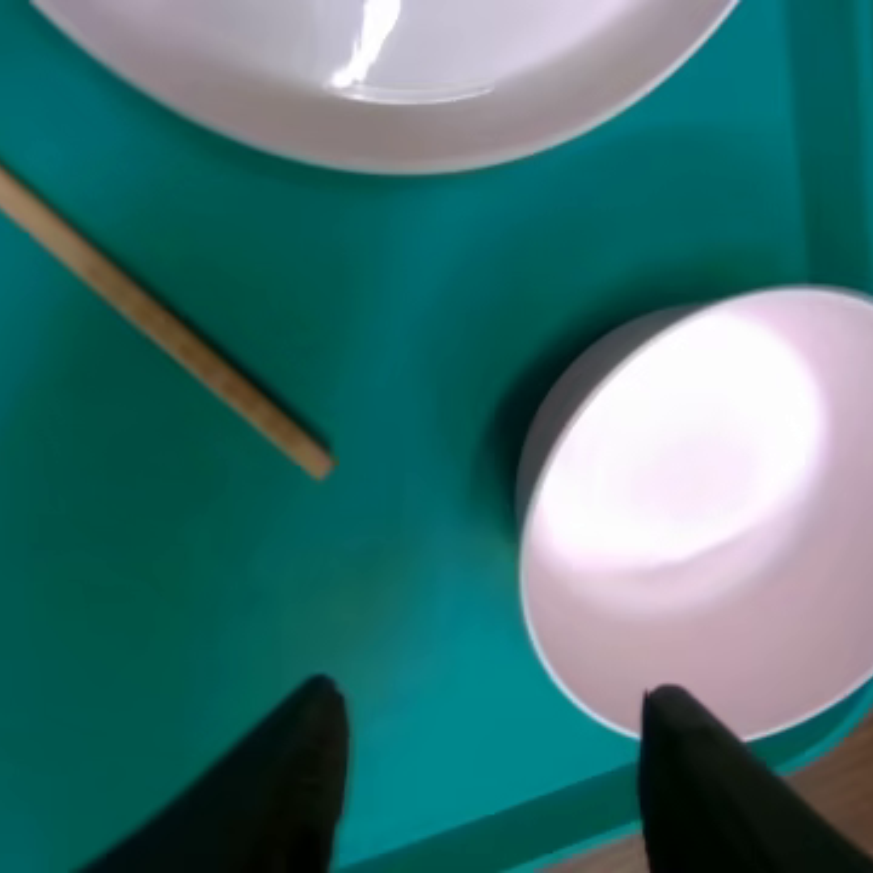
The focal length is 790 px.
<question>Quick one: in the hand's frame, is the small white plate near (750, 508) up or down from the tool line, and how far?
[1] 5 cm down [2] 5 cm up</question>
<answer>1</answer>
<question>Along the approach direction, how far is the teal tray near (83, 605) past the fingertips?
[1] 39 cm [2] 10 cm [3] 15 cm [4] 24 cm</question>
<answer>2</answer>
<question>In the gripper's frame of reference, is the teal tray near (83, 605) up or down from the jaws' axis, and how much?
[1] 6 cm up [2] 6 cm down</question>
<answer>2</answer>
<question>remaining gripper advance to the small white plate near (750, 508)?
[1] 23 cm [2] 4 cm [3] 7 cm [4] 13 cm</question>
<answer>4</answer>
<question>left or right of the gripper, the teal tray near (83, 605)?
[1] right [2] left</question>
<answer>2</answer>
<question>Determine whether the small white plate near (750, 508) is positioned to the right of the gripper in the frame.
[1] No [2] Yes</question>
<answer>2</answer>
